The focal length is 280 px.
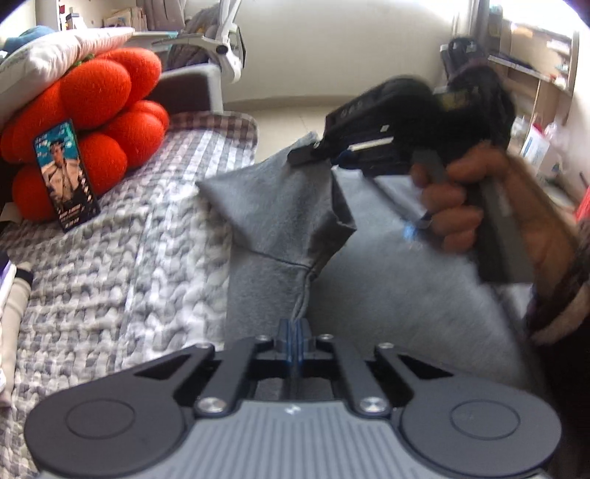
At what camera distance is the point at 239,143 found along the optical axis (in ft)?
1.944

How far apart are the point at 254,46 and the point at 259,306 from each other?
2141mm

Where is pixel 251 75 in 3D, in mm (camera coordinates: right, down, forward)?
(-311, -1404, 1733)

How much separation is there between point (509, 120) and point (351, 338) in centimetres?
18.6

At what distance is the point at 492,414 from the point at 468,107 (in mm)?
172

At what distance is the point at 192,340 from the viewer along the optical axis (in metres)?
0.184

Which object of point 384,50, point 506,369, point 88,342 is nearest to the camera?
point 506,369

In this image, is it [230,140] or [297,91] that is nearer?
[230,140]

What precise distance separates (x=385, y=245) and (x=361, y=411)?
20.8 centimetres

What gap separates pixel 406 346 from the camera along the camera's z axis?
0.177 metres

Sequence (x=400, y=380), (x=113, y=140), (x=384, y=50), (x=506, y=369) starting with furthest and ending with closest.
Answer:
(x=384, y=50) > (x=113, y=140) > (x=506, y=369) > (x=400, y=380)

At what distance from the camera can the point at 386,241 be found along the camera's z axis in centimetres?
25.2

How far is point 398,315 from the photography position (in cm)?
19.6

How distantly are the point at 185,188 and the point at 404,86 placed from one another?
324 mm

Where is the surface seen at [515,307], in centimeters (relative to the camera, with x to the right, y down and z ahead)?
(20.4, 4.3, 18.8)

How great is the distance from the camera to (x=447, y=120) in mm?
141

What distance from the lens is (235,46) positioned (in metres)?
1.038

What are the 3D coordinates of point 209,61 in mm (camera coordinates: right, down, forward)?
(-382, -921, 989)

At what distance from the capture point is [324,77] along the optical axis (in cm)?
179.1

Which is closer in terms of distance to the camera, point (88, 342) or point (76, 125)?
point (88, 342)

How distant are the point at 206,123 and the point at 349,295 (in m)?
0.565

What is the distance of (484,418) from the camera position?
0.047 meters

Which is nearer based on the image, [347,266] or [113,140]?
[347,266]
